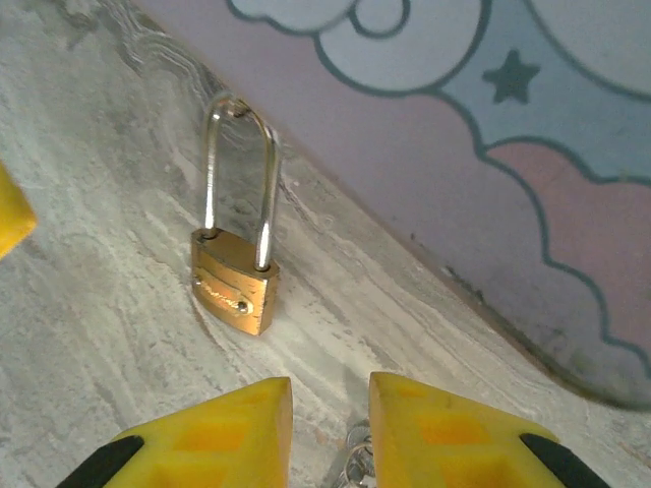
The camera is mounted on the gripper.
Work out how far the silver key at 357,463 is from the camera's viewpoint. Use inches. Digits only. 5.0
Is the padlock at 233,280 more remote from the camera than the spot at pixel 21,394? No
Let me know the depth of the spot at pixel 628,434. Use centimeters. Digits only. 10.3
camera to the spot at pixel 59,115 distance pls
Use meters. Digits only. 0.167
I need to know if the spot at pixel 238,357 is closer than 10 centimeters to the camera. No
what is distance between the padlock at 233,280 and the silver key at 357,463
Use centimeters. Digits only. 7.1
